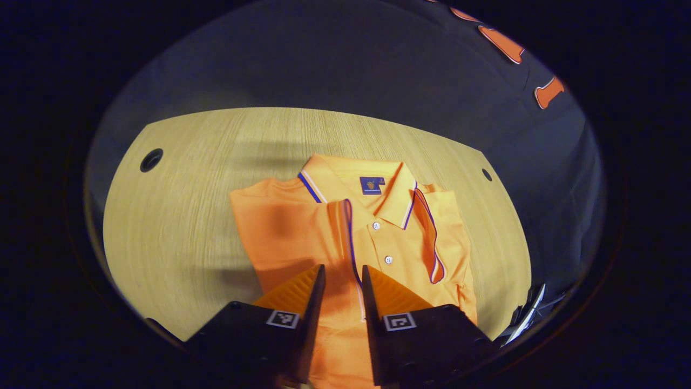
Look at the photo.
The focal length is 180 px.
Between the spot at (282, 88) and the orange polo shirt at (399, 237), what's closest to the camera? orange polo shirt at (399, 237)
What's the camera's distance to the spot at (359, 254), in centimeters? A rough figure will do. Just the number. 17
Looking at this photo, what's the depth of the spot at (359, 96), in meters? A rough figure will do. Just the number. 0.27
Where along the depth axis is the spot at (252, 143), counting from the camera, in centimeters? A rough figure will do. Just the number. 21
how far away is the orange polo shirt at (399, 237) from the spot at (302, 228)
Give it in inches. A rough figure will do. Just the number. 5
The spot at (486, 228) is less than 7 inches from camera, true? no
